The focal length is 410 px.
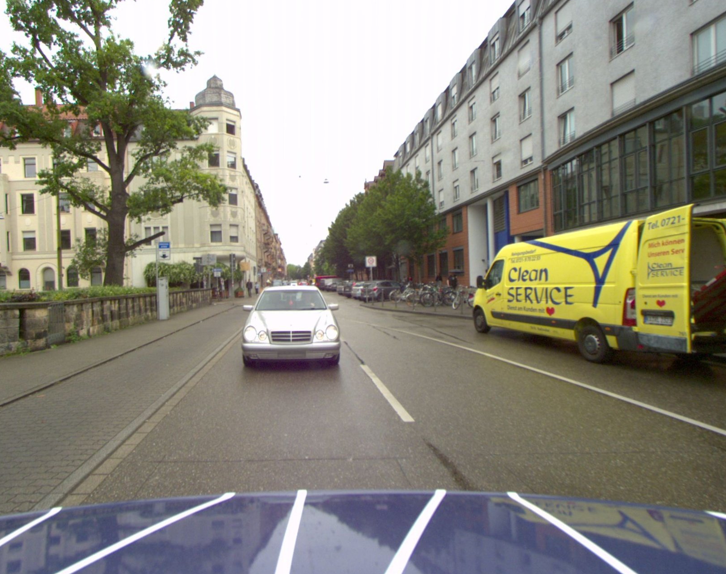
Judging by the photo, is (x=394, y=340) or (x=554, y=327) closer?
(x=554, y=327)

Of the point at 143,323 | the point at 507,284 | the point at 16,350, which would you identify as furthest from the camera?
the point at 143,323

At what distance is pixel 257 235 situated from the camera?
61496 millimetres

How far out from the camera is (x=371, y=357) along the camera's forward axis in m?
8.93

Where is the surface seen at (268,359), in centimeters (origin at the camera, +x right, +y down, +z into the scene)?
(-159, 119, 659)

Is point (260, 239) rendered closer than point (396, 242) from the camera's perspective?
No

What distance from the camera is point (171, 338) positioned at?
11635 mm

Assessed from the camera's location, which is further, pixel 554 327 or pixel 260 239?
pixel 260 239

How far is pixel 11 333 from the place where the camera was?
757 centimetres

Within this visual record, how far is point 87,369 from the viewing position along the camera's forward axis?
7.22 meters

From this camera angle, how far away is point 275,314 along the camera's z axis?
907 cm

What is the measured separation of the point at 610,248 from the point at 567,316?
1537 mm

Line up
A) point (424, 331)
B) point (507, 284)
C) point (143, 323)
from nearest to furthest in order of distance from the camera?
point (507, 284) < point (424, 331) < point (143, 323)

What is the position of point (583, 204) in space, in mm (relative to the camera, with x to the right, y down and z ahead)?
(9866, -3818, 20611)

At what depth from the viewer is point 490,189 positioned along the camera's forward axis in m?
31.2

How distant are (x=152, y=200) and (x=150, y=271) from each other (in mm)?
17033

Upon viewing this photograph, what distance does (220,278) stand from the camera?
1512 inches

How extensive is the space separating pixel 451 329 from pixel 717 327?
7340 millimetres

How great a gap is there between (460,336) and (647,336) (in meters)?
5.84

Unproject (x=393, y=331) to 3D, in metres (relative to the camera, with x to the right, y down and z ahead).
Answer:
(0.84, 1.42, 13.47)

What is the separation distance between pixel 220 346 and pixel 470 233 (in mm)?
28589

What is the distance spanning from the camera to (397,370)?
25.3 feet

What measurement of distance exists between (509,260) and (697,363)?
171 inches
